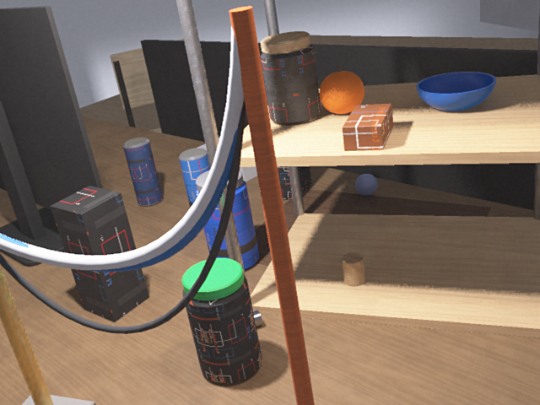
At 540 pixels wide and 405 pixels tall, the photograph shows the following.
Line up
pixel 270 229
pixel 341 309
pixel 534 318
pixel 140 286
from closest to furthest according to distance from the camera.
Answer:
pixel 270 229, pixel 534 318, pixel 341 309, pixel 140 286

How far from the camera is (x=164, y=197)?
130.3cm

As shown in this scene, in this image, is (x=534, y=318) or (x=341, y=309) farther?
(x=341, y=309)

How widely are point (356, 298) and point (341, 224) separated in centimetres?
21.9

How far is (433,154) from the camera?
2.269 feet

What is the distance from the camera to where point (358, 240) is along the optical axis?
3.257ft

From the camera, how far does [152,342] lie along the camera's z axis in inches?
33.48

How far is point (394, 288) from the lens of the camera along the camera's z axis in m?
0.862

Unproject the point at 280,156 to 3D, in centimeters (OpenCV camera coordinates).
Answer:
(1.3, -5.5, 75.3)

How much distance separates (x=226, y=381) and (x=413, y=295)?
0.274m

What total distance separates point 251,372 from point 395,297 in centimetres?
22.3

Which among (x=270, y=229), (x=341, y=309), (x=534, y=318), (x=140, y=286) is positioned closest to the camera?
(x=270, y=229)

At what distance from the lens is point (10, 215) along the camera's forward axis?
1338 mm

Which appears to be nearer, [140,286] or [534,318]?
[534,318]

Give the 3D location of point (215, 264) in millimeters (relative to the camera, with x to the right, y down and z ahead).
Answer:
(-65, 74, 743)

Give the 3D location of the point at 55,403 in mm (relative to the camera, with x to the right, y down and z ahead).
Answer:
(-258, 242, 741)

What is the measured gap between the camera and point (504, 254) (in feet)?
2.948

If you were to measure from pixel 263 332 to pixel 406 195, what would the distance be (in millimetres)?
439

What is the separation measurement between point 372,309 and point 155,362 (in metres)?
0.291

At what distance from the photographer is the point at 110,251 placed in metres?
0.880

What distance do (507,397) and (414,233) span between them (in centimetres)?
35.2

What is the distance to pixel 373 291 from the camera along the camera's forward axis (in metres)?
0.862
